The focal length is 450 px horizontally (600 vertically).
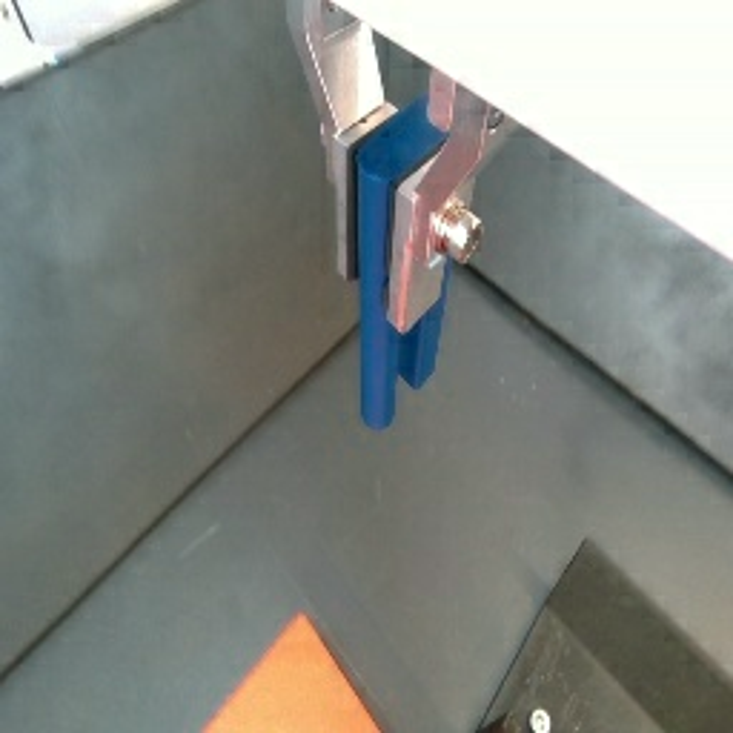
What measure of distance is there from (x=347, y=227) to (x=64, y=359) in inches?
8.63

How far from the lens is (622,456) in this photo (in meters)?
0.326

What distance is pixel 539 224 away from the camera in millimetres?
374

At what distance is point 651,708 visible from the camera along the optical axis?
0.245 m

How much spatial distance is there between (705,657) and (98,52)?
0.432 meters

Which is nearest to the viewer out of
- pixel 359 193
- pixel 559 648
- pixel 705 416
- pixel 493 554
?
pixel 359 193

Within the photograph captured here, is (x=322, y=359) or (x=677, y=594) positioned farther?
(x=322, y=359)

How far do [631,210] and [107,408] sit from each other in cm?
38.9

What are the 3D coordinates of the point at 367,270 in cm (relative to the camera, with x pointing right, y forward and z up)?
(0.3, 14.3, 2.4)

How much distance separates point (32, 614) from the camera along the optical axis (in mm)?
267

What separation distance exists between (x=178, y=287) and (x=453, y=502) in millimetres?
219

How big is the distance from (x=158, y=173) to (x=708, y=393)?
15.57 inches

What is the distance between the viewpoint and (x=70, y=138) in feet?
0.879

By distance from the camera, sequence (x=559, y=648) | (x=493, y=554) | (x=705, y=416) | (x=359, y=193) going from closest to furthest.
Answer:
(x=359, y=193) → (x=559, y=648) → (x=493, y=554) → (x=705, y=416)

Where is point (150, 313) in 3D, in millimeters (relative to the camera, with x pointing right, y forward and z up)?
(-137, 295, 28)

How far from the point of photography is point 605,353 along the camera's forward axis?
1.143ft

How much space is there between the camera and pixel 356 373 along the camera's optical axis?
363mm

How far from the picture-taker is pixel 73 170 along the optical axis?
0.269 m

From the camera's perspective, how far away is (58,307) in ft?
0.879

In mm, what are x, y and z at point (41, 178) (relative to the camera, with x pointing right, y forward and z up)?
(-186, 261, 84)

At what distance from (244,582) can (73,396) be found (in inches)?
5.43

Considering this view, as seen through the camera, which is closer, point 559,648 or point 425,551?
point 559,648

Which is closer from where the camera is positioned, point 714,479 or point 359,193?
point 359,193
